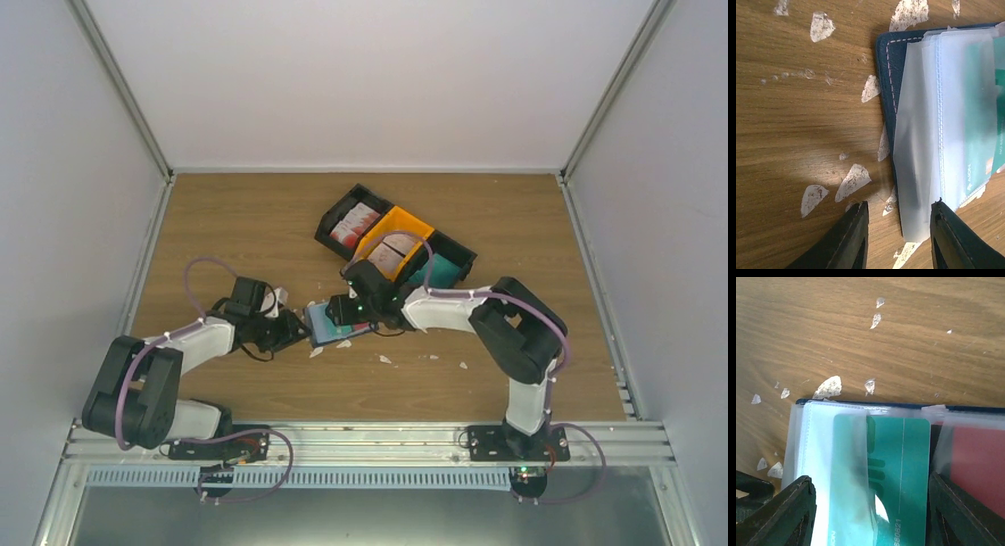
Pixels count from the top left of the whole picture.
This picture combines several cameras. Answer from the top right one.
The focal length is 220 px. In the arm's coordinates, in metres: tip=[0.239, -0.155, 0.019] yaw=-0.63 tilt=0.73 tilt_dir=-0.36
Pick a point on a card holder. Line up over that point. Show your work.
Card holder: at (886, 72)
Where the gripper would land: (882, 203)
Offset right in the picture ≈ 0.001 m
Offset up in the picture ≈ 0.060 m
Picture right, in the arm's axes = (cos(yaw), sin(yaw)) = (cos(-0.63), sin(-0.63)) = (0.808, -0.589)
Picture up, in the arm's axes = (-sin(yaw), cos(yaw)) = (0.589, 0.808)
Move = offset right · picture right + offset up · picture up = 0.001 · (0.808, -0.589) + 0.060 · (0.589, 0.808) = (0.036, 0.048) m
Goal = tip + move = (0.239, -0.155) + (0.036, 0.048) = (0.275, -0.107) m
Length of the move = √(0.036² + 0.048²) = 0.060 m
Lined up before the move (within 0.02 m)? 0.060 ≥ 0.02, so no
